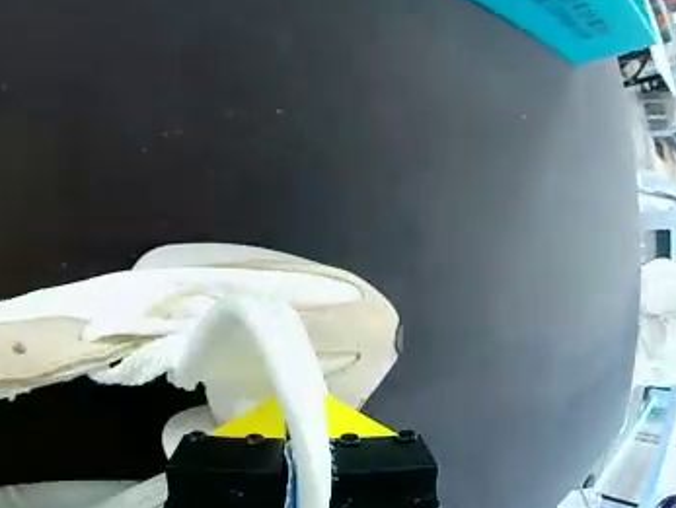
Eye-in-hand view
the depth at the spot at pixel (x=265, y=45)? About 21.0 cm.
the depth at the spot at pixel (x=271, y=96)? About 21.3 cm.
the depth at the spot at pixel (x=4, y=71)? About 13.2 cm.
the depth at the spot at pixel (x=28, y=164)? About 14.4 cm.
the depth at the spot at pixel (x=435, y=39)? About 29.0 cm.
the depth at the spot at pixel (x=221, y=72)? About 19.6 cm.
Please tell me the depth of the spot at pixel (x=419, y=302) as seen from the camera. About 27.8 cm.
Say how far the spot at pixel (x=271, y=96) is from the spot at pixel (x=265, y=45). About 3.2 cm.
